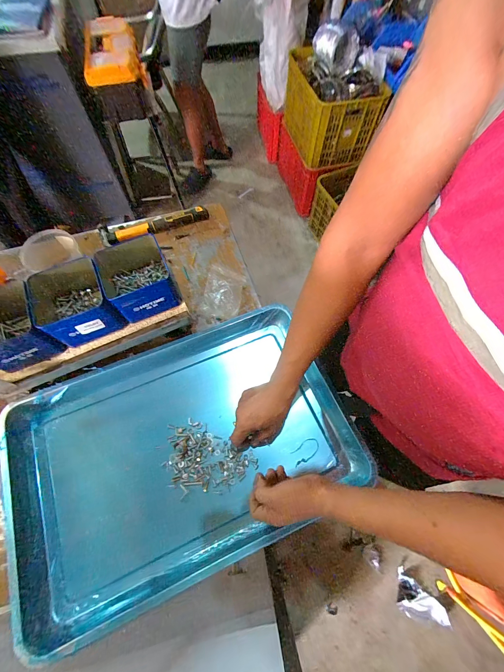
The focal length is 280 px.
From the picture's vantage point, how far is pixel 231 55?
2.104 metres

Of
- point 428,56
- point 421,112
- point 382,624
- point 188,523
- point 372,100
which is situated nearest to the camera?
point 428,56

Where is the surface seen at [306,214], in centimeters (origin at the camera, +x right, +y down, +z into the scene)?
(35.5, -78.5, 181.8)

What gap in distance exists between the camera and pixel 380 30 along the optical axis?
1463mm

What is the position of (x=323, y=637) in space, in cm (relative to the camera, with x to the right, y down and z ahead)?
(25.7, 108.4, 100.9)

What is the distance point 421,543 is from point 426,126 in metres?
0.413

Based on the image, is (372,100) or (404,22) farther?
(404,22)

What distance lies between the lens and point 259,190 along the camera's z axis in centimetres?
187.6

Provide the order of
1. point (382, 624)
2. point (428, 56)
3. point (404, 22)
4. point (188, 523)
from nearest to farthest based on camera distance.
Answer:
point (428, 56)
point (188, 523)
point (382, 624)
point (404, 22)

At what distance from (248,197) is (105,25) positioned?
1057 millimetres

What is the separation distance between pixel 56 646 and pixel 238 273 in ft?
2.290

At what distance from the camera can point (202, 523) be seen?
0.487 m

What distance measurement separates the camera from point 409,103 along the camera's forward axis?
0.768 ft

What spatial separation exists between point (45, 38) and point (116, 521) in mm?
1886

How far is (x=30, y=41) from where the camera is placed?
120.1 cm

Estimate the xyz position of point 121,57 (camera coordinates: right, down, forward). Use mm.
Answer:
(-762, -1622, 1630)

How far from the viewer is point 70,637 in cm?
39.9

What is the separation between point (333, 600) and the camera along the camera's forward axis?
42.14 inches

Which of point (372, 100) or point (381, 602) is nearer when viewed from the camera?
point (381, 602)

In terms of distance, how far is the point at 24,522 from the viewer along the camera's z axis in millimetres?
476

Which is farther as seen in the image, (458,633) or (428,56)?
(458,633)

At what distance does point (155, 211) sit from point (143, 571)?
6.389 feet

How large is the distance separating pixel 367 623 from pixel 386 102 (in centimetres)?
223.8
